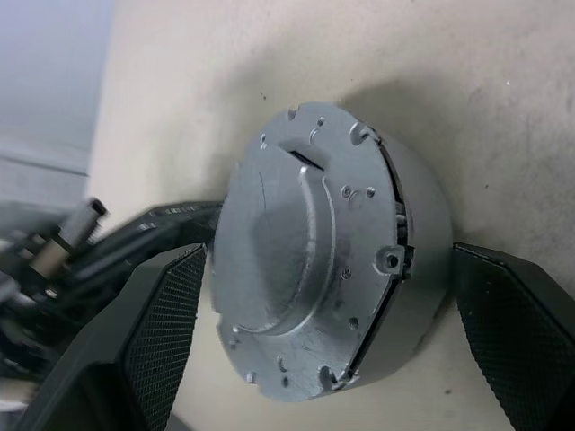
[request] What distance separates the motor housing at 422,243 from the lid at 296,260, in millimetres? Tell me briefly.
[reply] Approximately 32 millimeters.
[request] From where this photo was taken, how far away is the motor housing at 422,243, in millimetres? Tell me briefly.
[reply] About 82 millimeters.
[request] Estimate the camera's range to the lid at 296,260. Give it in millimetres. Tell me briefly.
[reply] That's 96 millimeters.
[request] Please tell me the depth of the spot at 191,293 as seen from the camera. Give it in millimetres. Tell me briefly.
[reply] About 93 millimeters from the camera.
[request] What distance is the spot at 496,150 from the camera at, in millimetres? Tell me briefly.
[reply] Depth: 93 millimeters.
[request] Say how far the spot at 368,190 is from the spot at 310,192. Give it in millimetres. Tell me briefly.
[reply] About 16 millimeters.
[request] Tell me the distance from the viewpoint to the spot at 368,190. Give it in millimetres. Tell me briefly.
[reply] Approximately 86 millimeters.
